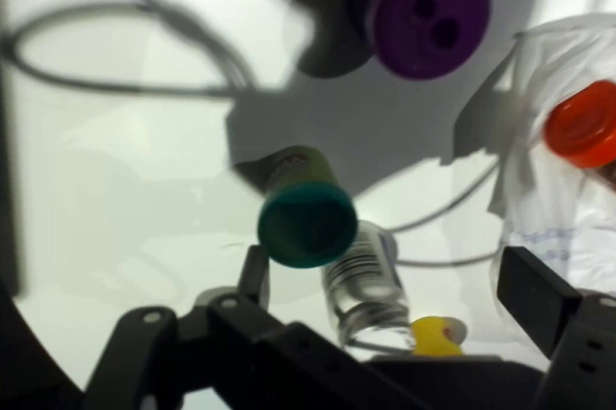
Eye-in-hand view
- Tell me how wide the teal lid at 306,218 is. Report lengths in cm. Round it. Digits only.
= 5
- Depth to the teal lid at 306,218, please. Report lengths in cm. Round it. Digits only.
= 21
